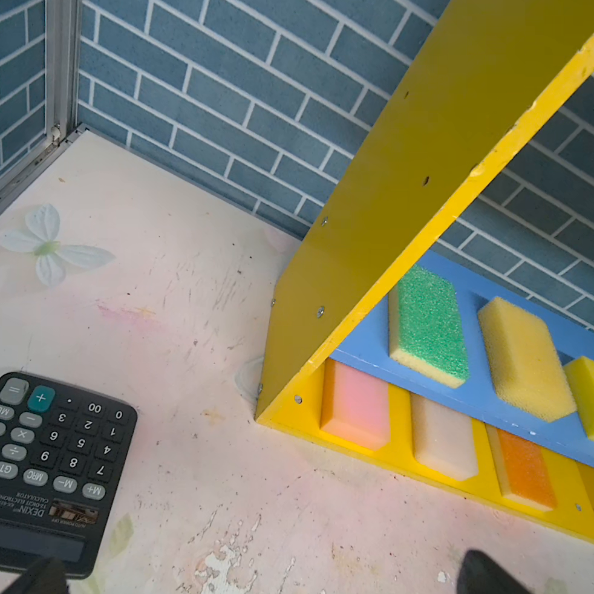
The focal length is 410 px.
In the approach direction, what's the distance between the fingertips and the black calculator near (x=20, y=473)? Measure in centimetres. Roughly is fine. 17 centimetres
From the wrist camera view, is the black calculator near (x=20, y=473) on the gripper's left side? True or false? true
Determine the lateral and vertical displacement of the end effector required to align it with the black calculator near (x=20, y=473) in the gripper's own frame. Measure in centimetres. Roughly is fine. left: 18 centimetres, then down: 14 centimetres
